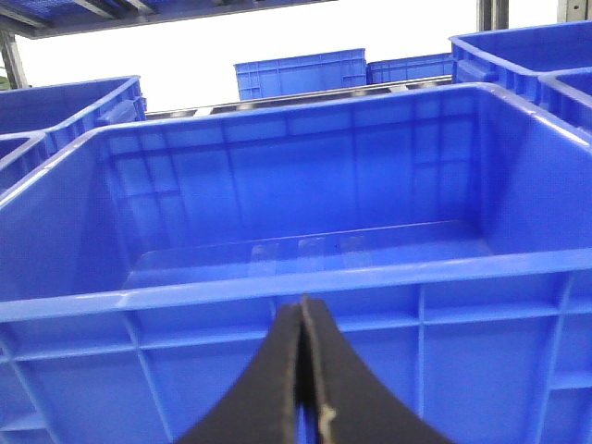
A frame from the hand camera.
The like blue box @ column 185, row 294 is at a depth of 21cm.
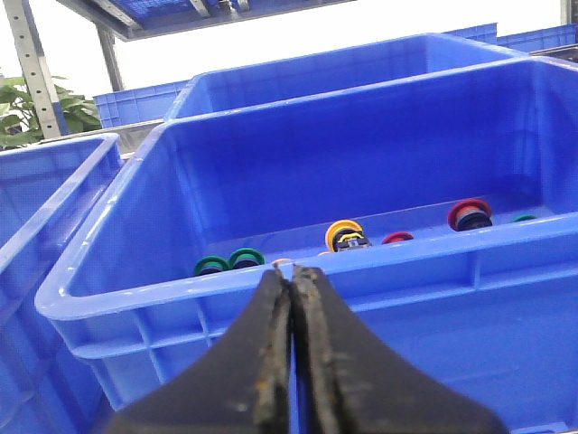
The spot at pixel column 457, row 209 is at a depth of 42cm.
